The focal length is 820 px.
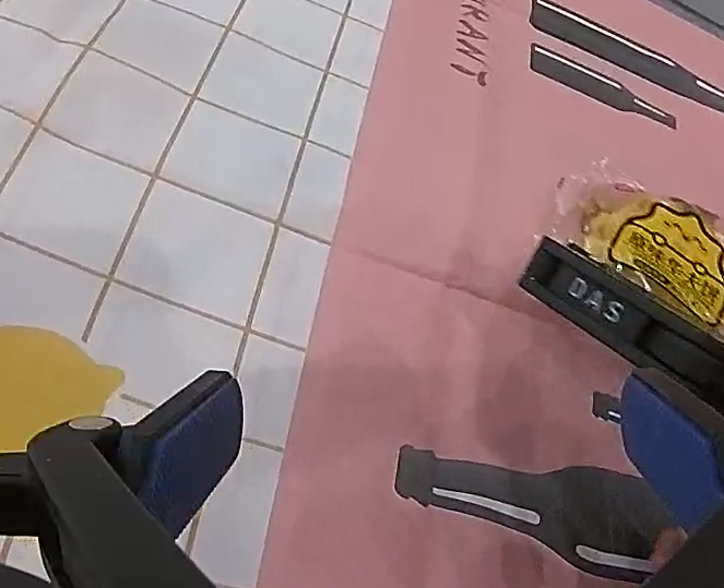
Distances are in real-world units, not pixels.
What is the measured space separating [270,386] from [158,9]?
180mm

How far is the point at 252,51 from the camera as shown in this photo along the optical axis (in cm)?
34.0

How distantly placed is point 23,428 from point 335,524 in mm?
95

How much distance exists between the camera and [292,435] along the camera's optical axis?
0.819 feet

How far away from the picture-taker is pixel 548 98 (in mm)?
401

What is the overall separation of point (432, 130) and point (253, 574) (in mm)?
210

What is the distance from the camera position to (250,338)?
263 millimetres

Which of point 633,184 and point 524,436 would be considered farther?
point 633,184

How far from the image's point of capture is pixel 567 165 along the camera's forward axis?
0.374 m

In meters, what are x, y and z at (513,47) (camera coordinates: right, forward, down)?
(0.081, 0.417, -0.132)

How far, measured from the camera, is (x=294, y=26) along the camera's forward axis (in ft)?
1.177

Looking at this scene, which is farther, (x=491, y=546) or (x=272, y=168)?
(x=272, y=168)

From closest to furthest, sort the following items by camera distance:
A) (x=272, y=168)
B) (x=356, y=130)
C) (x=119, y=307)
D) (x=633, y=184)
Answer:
1. (x=119, y=307)
2. (x=272, y=168)
3. (x=356, y=130)
4. (x=633, y=184)

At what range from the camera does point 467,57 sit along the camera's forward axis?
0.395m

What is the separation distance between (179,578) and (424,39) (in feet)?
1.172

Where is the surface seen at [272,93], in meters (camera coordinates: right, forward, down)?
(-0.038, 0.329, -0.082)

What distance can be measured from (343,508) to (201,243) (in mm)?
102

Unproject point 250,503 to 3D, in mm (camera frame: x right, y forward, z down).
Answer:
(-33, 232, 62)

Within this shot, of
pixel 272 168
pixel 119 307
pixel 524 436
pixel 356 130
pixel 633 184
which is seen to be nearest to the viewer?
pixel 119 307

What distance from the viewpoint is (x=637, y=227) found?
324 millimetres

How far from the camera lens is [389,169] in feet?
1.082

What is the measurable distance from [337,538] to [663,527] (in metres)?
0.124

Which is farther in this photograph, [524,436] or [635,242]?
[635,242]
